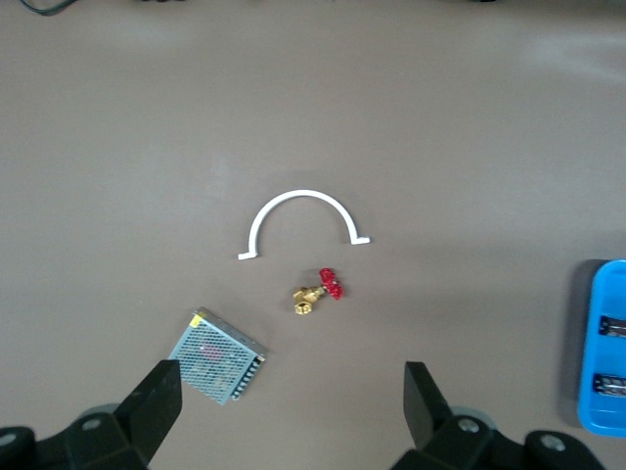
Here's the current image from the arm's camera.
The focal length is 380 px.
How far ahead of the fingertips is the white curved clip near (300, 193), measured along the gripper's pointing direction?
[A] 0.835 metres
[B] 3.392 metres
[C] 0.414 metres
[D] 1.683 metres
C
